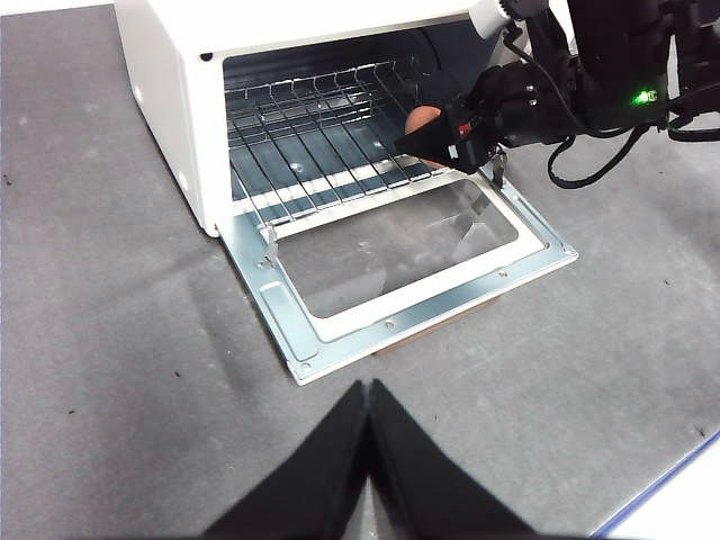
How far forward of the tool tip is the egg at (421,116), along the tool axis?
15.0 in.
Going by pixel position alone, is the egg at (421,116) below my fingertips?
No.
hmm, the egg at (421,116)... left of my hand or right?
Right.
